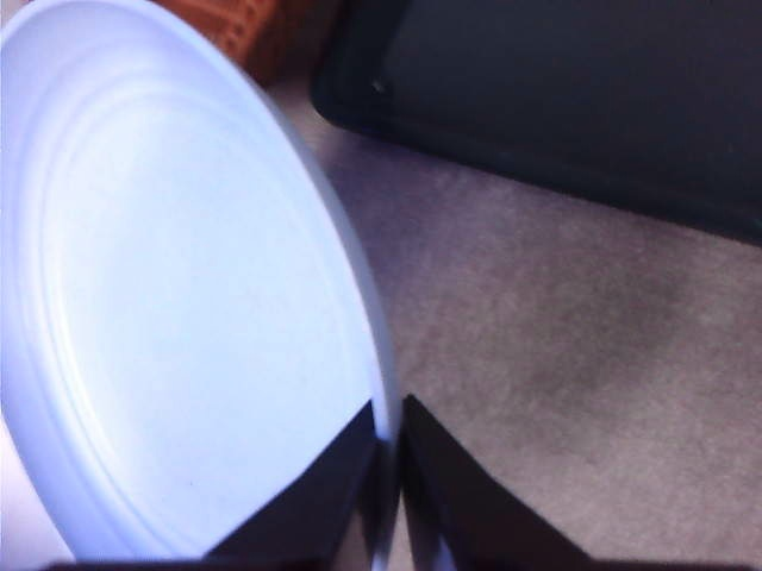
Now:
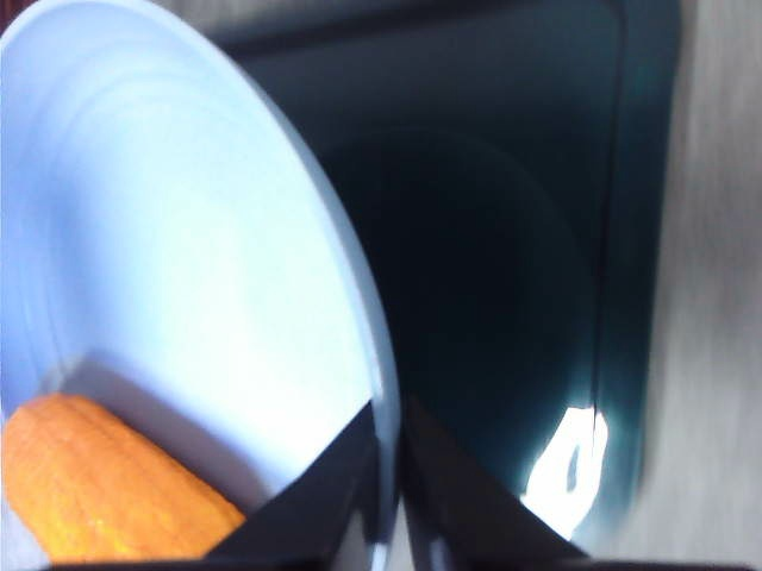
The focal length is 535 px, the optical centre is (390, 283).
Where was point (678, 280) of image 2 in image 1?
out of view
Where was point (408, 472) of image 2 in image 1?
on the gripper
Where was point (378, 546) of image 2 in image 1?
moved
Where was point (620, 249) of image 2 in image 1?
out of view
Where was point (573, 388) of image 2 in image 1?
out of view
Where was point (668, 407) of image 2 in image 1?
out of view
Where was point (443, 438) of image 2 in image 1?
on the gripper
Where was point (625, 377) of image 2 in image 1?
out of view
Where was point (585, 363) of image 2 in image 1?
out of view
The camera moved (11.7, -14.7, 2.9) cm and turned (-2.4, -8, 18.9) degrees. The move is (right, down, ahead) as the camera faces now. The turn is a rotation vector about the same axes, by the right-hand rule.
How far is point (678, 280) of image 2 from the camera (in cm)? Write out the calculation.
In image 1: out of view, so can't triangulate
Estimated depth ≈ 14.3 cm
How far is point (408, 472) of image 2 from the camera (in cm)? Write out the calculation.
In image 1: it moves with the camera, so can't triangulate
Estimated depth ≈ 9.8 cm
